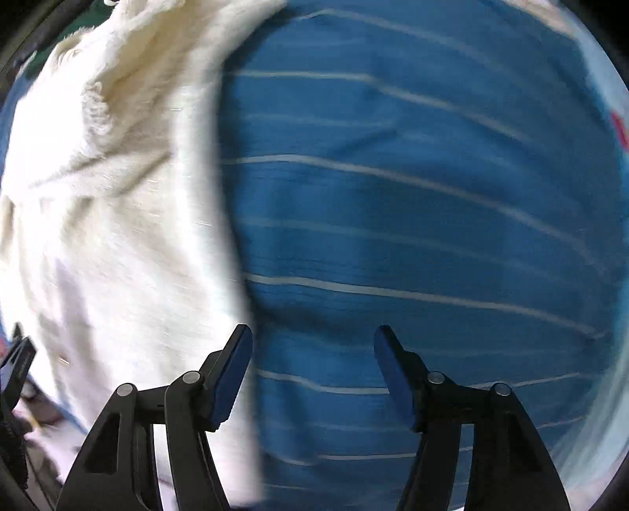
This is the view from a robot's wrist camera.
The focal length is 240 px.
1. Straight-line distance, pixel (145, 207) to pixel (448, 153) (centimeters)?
~19.4 cm
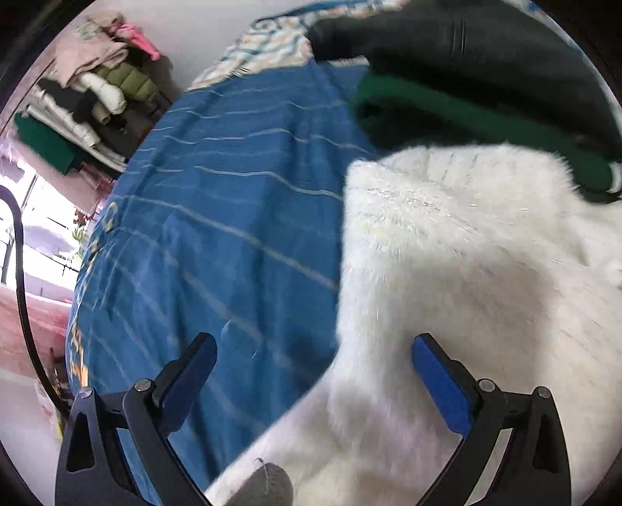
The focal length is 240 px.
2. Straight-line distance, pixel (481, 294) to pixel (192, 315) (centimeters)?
~20.4 cm
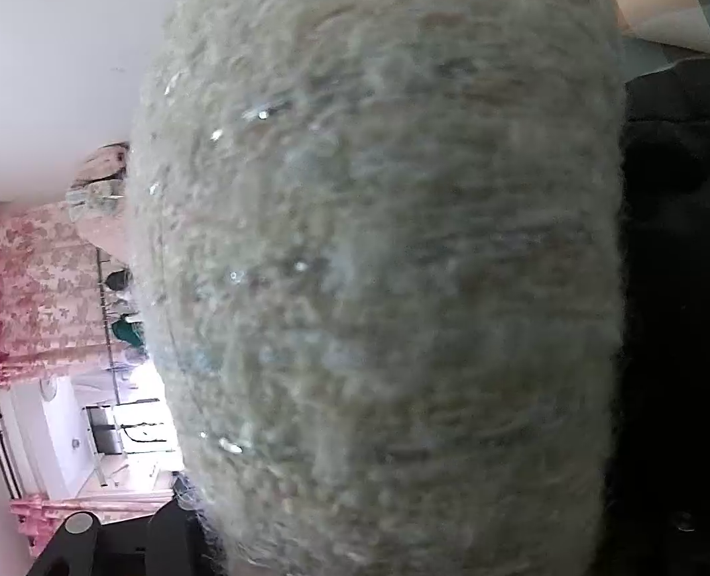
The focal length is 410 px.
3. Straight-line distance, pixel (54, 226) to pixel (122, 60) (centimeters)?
~132.1 cm
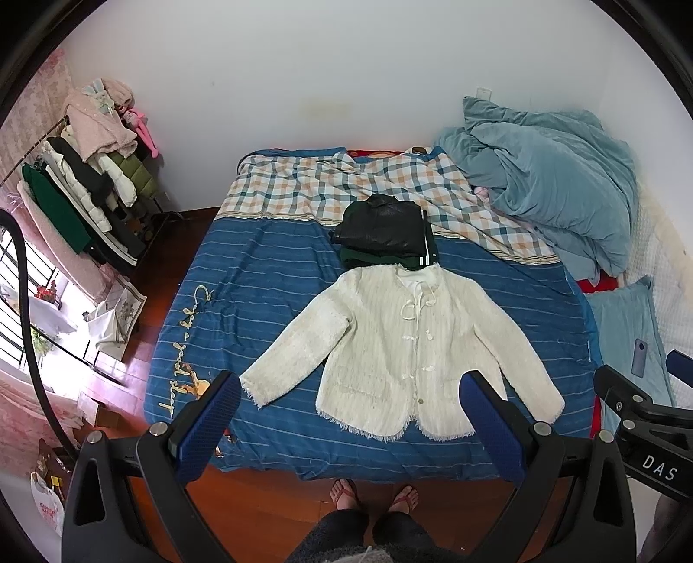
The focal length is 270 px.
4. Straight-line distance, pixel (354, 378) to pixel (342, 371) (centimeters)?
~3.4 cm
